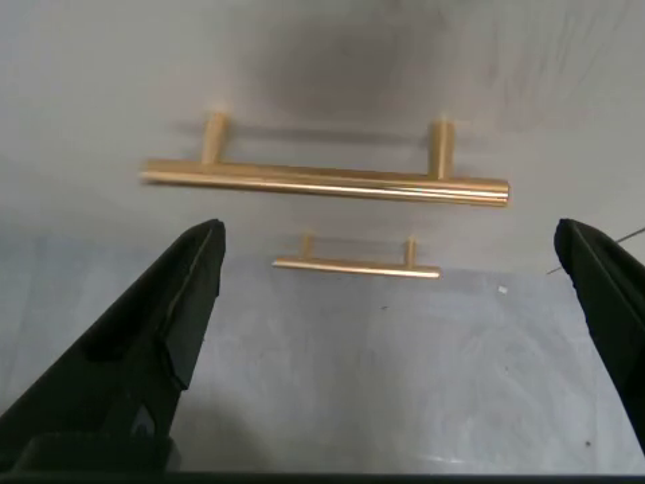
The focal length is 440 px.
State how much farther from the camera point (328, 226) is than point (81, 408). Use centimetres. Format: JSON
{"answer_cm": 28.1}

Work out which of point (234, 382) and point (53, 36) is closer to the camera. Format: JSON
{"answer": "point (53, 36)"}

Give the depth of point (628, 36) relative to the camera. Use centimetres. Format: JSON
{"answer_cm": 11.7}

How much depth separates point (125, 308) from point (229, 409), in centimetres? Format: JSON
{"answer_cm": 45.9}

